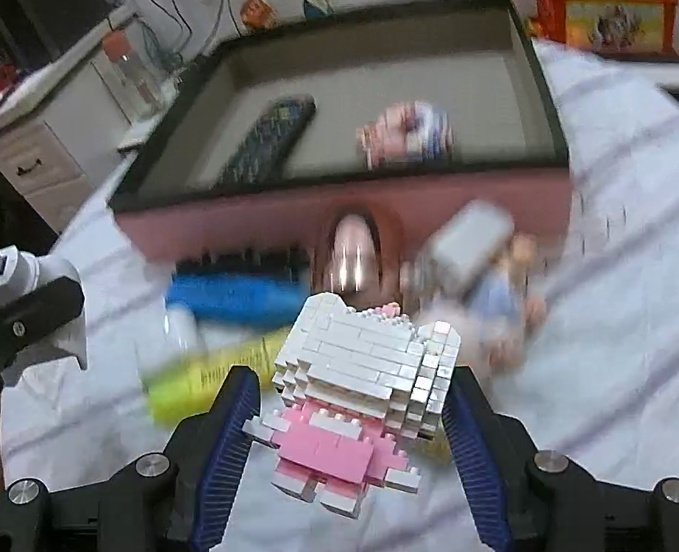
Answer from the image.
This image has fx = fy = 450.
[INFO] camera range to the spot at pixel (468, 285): 191 mm
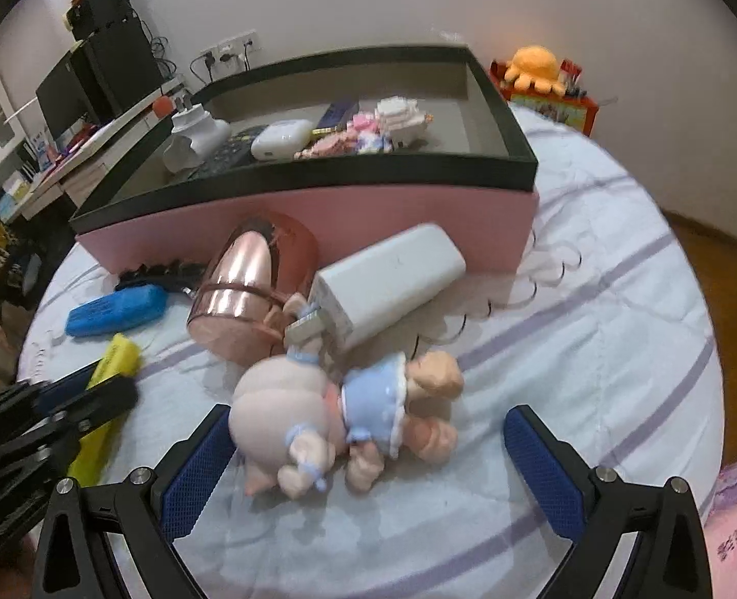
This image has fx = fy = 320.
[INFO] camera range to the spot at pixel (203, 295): 108 mm
